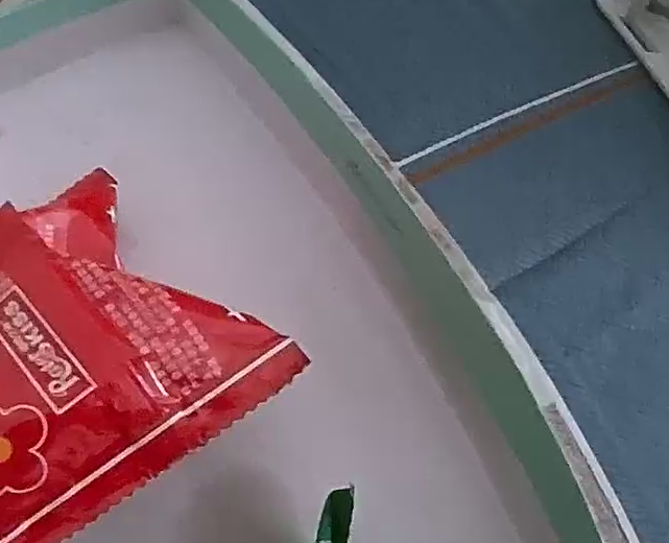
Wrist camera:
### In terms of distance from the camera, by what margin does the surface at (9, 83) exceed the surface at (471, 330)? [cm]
4.4

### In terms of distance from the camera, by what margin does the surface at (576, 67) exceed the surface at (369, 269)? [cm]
6.3

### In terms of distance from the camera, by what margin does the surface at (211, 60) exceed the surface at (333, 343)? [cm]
4.4

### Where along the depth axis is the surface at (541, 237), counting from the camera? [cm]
19.0

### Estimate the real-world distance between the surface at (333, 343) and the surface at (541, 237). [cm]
7.7

